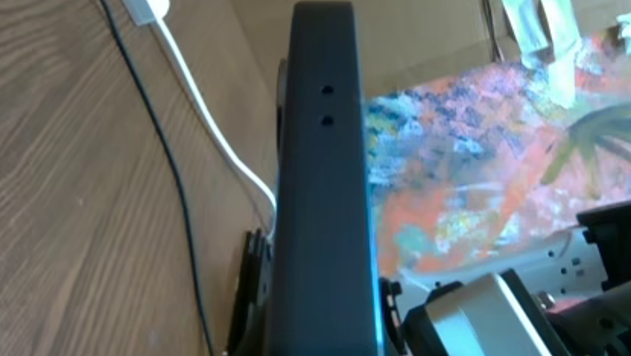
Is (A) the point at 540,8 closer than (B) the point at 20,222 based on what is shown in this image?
No

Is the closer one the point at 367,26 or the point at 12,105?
the point at 12,105

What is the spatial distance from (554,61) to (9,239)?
3.177 ft

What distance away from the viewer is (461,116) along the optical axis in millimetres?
1023

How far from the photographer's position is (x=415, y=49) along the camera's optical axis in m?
0.929

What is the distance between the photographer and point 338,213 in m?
0.080

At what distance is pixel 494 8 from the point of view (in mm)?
883

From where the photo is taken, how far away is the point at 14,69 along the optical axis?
310 millimetres

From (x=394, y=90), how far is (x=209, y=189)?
1.742 ft

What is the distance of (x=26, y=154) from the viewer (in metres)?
0.304

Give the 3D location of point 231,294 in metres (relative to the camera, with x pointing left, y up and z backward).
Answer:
(0.089, -0.124, -0.542)

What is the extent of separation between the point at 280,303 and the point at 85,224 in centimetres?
31.0

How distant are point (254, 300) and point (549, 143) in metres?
0.799

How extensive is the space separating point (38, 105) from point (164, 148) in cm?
16.1

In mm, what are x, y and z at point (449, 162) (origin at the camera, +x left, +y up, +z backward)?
(-297, 36, -1089)

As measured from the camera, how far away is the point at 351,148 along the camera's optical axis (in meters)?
0.087

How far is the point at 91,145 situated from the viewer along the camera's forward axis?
14.57 inches

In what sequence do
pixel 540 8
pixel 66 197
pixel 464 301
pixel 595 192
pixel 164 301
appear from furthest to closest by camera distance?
pixel 595 192
pixel 540 8
pixel 164 301
pixel 66 197
pixel 464 301

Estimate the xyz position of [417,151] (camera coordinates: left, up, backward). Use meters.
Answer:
(-0.222, 0.059, -1.070)

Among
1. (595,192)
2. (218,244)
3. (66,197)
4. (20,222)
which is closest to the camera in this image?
(20,222)

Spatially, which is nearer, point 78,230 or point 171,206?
point 78,230

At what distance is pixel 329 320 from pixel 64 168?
31.6 cm

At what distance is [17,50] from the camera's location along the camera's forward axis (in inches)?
12.50
